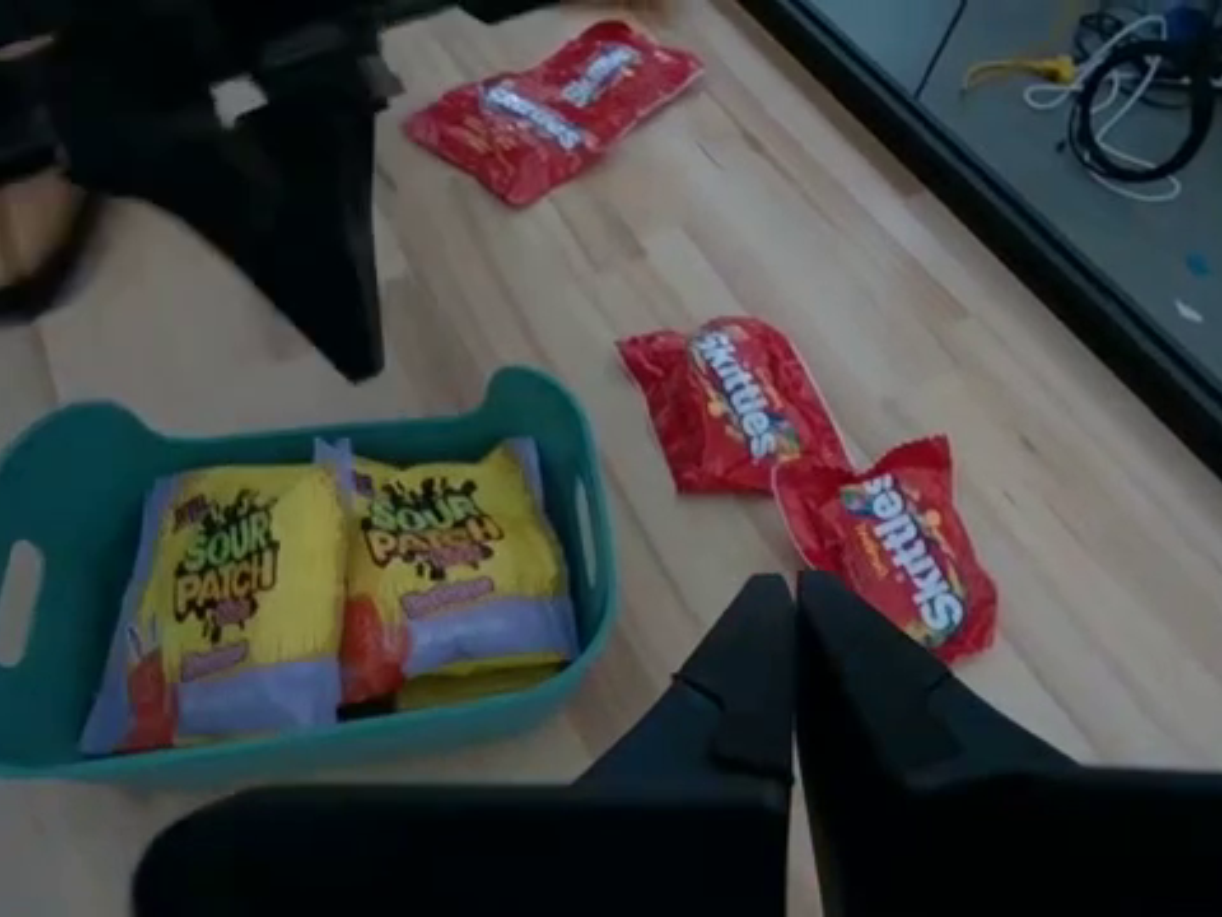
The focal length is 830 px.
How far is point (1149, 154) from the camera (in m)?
1.922
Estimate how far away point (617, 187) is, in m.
0.390
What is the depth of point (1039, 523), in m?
0.314
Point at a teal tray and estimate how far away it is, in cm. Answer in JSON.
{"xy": [62, 495], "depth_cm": 22.7}
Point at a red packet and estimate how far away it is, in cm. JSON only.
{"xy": [737, 403], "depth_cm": 31.2}
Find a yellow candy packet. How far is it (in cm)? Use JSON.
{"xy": [220, 663], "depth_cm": 21.2}
